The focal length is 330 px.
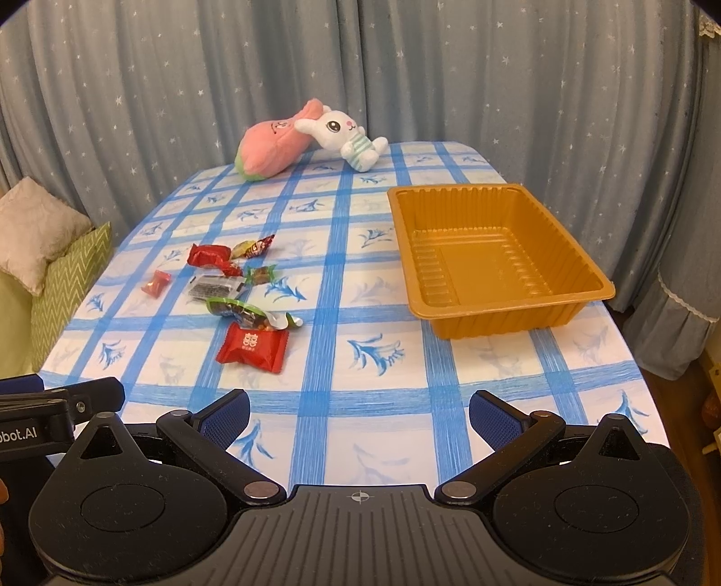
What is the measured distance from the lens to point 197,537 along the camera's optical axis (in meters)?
0.041

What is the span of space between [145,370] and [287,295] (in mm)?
197

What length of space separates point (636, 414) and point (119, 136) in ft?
4.341

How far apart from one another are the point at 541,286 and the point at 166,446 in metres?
0.408

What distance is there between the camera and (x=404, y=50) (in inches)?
25.14

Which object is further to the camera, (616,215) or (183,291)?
(616,215)

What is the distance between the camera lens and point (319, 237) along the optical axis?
49.3 centimetres

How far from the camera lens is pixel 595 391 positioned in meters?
0.255

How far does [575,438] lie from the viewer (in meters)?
0.074

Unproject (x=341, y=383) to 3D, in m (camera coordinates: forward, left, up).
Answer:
(0.302, 0.016, -0.064)

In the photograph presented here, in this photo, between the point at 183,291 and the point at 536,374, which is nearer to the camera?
the point at 536,374

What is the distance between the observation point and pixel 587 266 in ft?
0.962

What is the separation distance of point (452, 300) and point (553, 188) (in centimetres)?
93.8

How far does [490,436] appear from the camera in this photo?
10.8 centimetres

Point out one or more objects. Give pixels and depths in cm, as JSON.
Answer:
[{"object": "small red candy", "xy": [155, 283], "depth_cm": 43.1}, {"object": "empty orange tray", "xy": [500, 315], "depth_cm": 28.8}, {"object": "large red packet", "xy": [253, 345], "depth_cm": 31.6}, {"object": "green-edged bag", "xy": [243, 311], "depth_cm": 34.8}, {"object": "white rabbit plush", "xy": [344, 135], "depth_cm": 60.9}]

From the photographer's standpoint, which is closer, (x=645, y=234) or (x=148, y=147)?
(x=148, y=147)

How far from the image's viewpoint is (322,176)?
672 millimetres

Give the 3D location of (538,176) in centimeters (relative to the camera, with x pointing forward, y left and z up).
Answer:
(93.2, -58.8, 44.4)
